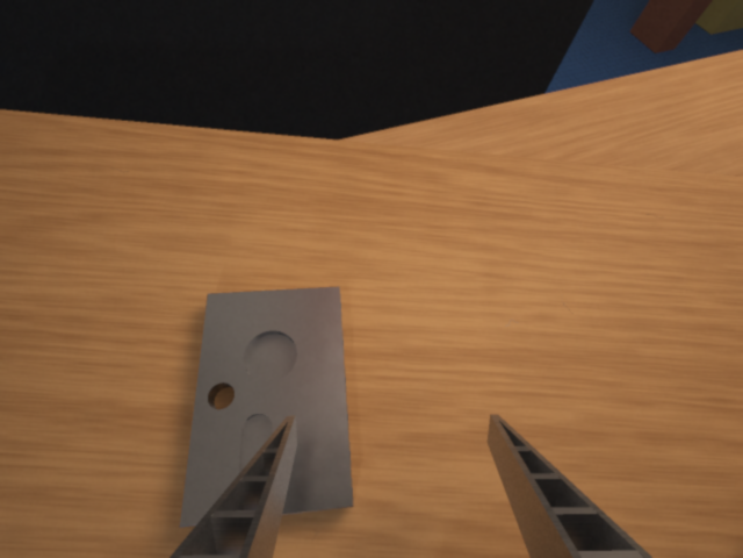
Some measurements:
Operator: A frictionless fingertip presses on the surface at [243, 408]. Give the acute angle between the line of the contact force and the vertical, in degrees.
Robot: 0
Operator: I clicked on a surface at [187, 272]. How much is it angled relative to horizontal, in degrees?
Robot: 0
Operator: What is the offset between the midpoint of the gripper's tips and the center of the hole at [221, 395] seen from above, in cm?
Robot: 8.2
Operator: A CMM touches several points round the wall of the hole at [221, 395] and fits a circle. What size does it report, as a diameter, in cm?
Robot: 1.3
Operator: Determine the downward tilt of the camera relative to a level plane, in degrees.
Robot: 62
